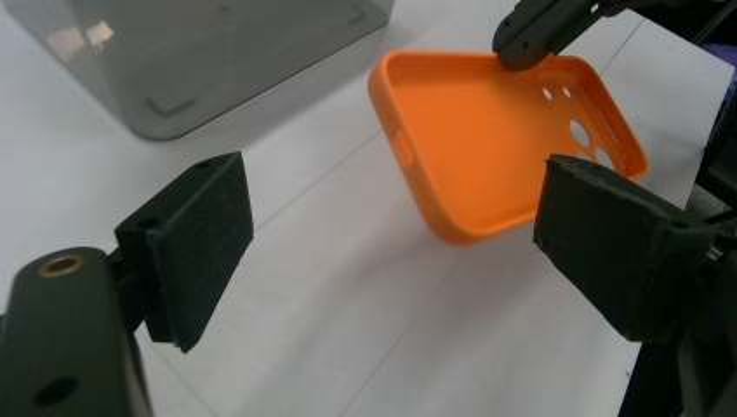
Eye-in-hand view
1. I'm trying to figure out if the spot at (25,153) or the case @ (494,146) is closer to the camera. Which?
The case @ (494,146).
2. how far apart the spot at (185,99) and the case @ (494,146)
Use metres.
0.168 m.
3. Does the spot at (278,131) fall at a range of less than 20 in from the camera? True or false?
True.
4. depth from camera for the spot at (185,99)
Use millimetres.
211 mm.
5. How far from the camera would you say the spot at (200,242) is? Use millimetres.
78 mm.
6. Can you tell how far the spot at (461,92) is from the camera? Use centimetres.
16.2 cm.
